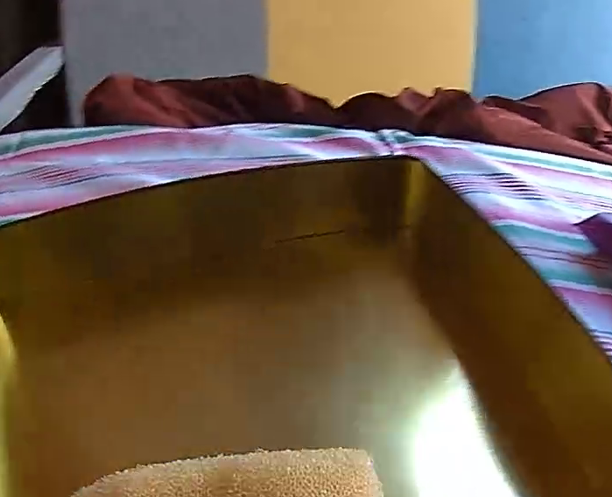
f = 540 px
How far back from the lens is pixel <595, 339> in centimetres?
Answer: roughly 19.9 cm
How far from the camera would you say pixel <329, 297> is in centimetres?
Answer: roughly 29.3 cm
Work out which of pixel <159, 439> and pixel <252, 326> is closer to the camera.
Answer: pixel <159, 439>
Depth estimate for pixel <519, 146>, please. (Unit: centimetres)
Answer: roughly 50.4 cm
Relative to the camera, is pixel <271, 434> nearer than pixel <385, 283>? (yes/no)
Answer: yes
